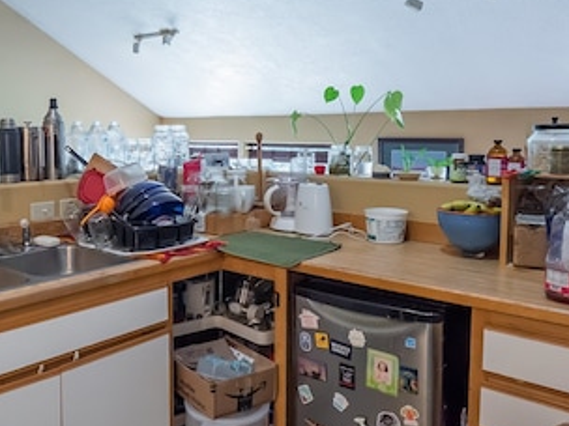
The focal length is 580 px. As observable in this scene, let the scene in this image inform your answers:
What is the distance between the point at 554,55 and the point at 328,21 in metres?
1.53

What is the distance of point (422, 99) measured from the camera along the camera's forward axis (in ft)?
17.1

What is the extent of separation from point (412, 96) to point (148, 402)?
397 centimetres

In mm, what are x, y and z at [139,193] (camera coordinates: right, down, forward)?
(-531, -72, 2037)

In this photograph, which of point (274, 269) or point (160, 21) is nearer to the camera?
point (274, 269)

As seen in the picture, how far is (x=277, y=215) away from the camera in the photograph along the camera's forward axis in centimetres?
247

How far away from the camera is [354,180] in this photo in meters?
2.45

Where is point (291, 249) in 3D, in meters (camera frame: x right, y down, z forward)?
(0.01, 0.13, 2.11)

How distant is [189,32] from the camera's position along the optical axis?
473 centimetres

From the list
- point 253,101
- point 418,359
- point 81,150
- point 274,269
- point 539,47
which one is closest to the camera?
point 418,359

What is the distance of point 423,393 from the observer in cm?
168

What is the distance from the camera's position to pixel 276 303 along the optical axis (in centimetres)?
202

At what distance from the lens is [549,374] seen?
156cm

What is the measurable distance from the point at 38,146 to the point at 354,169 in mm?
1370

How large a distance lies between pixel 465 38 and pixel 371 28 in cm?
63

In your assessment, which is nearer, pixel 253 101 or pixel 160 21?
pixel 160 21

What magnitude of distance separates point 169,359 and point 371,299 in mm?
713

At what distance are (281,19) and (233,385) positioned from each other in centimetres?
314

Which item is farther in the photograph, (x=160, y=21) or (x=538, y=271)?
(x=160, y=21)

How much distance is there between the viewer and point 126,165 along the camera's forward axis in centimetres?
229

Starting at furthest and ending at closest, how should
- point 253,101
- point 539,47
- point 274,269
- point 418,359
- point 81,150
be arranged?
1. point 253,101
2. point 539,47
3. point 81,150
4. point 274,269
5. point 418,359

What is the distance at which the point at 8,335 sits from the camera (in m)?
1.45

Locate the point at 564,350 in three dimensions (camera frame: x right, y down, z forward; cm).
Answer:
(66, 33, 154)
